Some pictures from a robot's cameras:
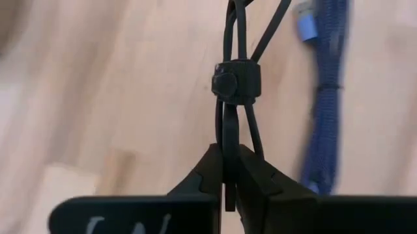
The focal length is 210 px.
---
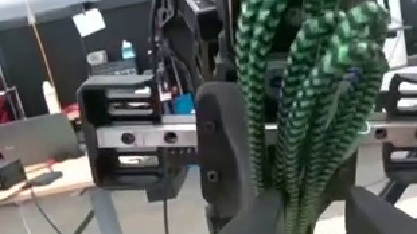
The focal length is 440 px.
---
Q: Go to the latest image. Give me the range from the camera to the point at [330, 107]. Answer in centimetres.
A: 9.5 centimetres
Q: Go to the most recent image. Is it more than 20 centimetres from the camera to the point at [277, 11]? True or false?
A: False
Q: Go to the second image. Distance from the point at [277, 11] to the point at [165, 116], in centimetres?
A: 13.9 centimetres
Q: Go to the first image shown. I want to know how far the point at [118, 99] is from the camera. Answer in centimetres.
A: 16.3 centimetres
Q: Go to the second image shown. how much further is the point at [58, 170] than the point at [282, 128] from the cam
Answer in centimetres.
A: 202.8 centimetres
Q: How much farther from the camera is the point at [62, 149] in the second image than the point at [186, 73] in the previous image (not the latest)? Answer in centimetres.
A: 217.3 centimetres
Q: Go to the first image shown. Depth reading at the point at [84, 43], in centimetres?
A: 16.2 centimetres
